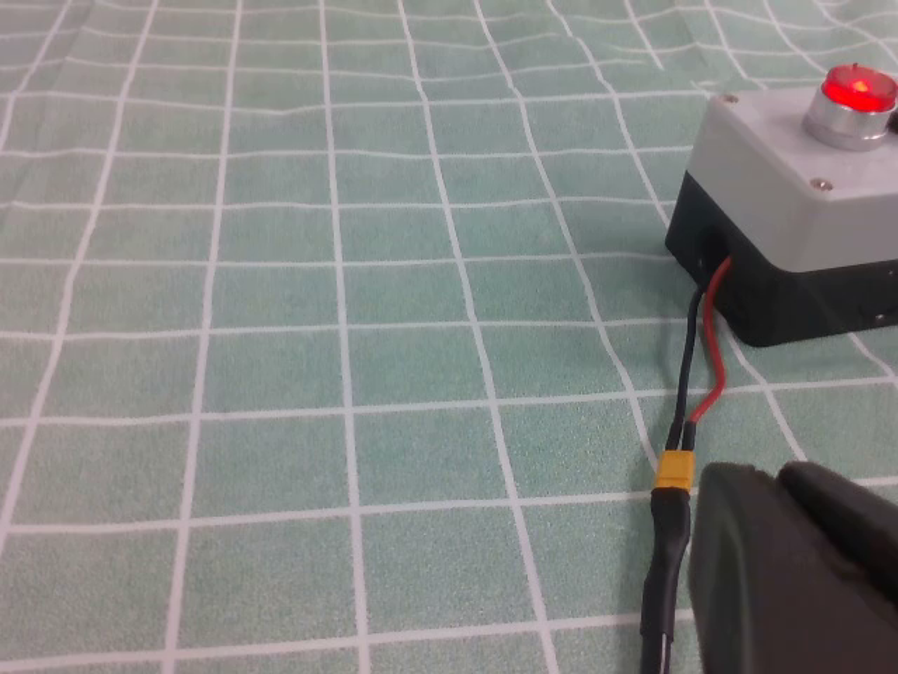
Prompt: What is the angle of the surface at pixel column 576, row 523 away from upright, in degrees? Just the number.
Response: 90

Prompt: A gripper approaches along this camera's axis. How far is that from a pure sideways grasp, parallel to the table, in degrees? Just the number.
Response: 43

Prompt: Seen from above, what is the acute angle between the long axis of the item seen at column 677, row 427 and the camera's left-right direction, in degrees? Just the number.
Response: 73

